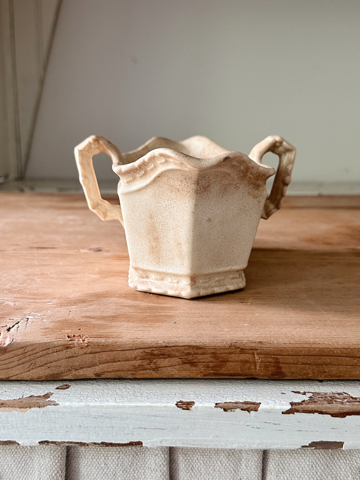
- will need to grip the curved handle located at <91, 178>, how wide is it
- 3.6 centimeters
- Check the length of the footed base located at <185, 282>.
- 8.6 centimeters
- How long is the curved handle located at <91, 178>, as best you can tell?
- 6.5 centimeters
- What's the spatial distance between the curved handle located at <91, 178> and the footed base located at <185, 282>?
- 11.4 centimeters
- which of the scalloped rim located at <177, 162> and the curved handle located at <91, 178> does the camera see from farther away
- the curved handle
